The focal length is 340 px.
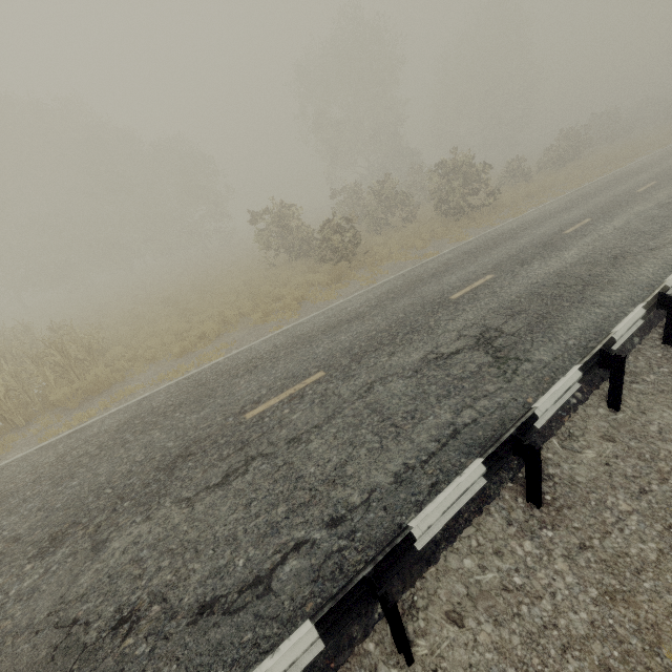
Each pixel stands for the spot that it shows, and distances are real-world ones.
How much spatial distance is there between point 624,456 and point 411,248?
1334 centimetres

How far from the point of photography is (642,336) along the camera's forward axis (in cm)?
573

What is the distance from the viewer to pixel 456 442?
453 cm

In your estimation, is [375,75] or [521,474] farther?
[375,75]

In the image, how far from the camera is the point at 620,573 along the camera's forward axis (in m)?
2.98

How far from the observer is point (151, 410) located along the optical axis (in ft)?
24.7

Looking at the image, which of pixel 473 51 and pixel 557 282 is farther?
pixel 473 51

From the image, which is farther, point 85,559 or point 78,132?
point 78,132

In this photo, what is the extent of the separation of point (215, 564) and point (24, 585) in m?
2.54

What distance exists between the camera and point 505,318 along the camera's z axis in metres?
7.11

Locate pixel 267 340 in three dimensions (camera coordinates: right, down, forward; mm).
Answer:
(-1977, 136, 9656)

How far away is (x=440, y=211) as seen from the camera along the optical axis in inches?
755

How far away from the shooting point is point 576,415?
4.61 meters

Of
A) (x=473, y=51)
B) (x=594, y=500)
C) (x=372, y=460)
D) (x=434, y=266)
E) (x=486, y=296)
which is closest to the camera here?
(x=594, y=500)

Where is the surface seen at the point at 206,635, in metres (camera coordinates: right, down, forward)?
(-1.23, 2.84, 3.19)

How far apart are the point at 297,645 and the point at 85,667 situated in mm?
2427

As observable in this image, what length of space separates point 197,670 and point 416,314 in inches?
284

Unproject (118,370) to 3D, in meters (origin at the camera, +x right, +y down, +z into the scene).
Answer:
(-7.12, 1.11, 10.98)

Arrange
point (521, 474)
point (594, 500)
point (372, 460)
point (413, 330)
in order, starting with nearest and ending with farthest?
point (594, 500) → point (521, 474) → point (372, 460) → point (413, 330)

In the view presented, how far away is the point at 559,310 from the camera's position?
6.91 metres
